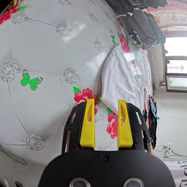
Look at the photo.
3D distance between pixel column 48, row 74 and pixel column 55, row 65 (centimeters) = 2
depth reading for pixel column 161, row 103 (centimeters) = 155
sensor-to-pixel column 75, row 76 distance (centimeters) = 16
